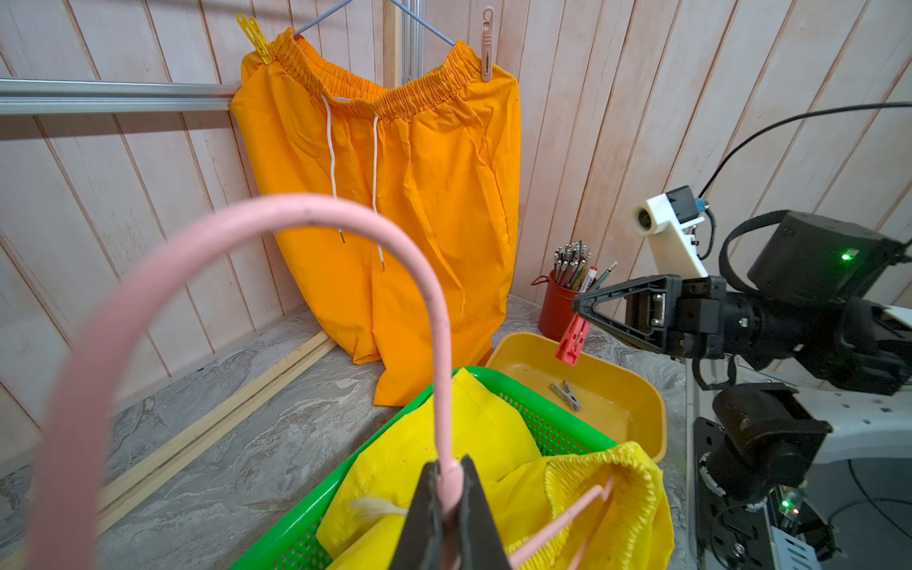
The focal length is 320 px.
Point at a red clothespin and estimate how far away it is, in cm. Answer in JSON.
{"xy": [574, 335], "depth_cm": 31.2}
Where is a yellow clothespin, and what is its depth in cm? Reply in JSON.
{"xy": [258, 44], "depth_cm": 42.9}
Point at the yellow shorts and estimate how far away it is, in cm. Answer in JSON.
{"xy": [438, 127], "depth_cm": 46.1}
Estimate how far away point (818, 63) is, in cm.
45.3
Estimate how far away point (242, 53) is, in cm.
48.8
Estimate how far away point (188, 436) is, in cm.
39.8
